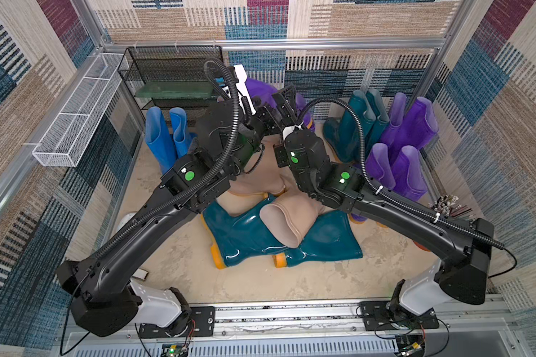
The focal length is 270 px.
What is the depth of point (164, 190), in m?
0.42
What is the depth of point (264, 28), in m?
0.93
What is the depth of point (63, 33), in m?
0.79
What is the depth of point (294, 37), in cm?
96.5
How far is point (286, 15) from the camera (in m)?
0.90
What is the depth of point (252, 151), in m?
0.47
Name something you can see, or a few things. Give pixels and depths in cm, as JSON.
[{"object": "green pad on shelf", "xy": [149, 89], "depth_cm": 99.7}, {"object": "white wire mesh basket", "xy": [63, 141], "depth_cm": 71.9}]
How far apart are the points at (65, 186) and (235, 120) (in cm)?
71.1
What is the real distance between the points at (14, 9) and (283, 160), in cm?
70.8
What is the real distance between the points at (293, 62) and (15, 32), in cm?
80.8
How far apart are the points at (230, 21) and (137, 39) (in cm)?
33.5
